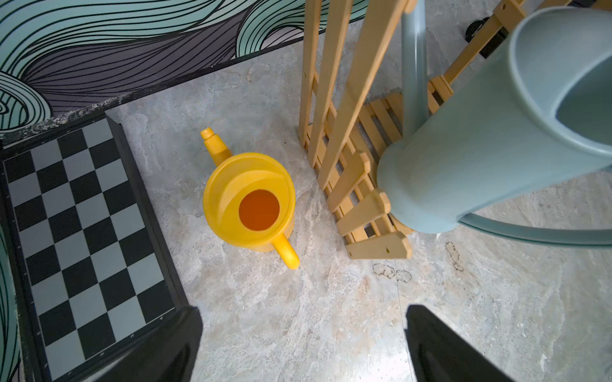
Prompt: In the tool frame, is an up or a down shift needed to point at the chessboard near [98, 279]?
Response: Go down.

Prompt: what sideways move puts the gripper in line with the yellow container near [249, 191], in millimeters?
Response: That's 54 mm left.

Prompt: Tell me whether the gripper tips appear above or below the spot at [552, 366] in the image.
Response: The gripper tips appear above the spot at [552, 366] in the image.

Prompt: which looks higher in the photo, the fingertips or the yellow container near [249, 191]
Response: In the photo, the yellow container near [249, 191] appears higher than the fingertips.

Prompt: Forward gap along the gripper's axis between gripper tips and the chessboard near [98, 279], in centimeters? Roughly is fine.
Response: 13 cm forward.

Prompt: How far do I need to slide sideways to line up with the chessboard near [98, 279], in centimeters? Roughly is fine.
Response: For the chessboard near [98, 279]: 25 cm left.

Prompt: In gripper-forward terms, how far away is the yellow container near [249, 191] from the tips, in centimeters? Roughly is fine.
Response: 14 cm more.

